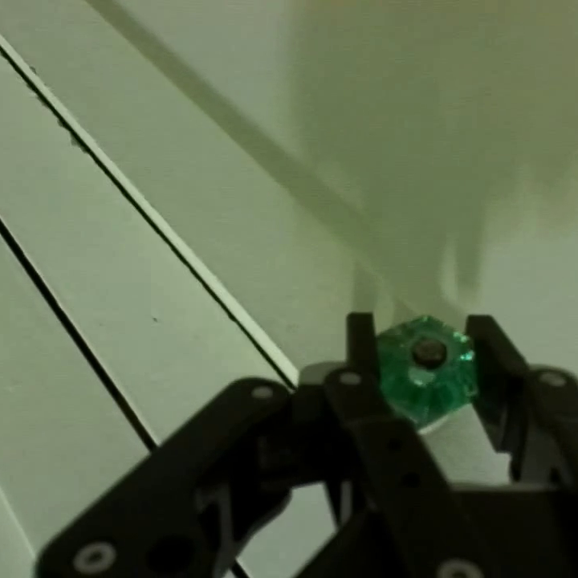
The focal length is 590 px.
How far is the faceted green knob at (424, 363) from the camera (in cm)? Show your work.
Physical size ≈ 2.7 cm
Endpoints: (405, 322), (448, 414)
Size in pixels = √((448 − 405)² + (414 − 322)²) = 102 px
Distance from the camera = focal length × physical size ÷ size in pixels = 590 × 2.7 ÷ 102 = 15.6 cm
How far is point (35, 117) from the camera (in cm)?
27.2
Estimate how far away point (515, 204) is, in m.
0.236
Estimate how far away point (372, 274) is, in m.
0.223
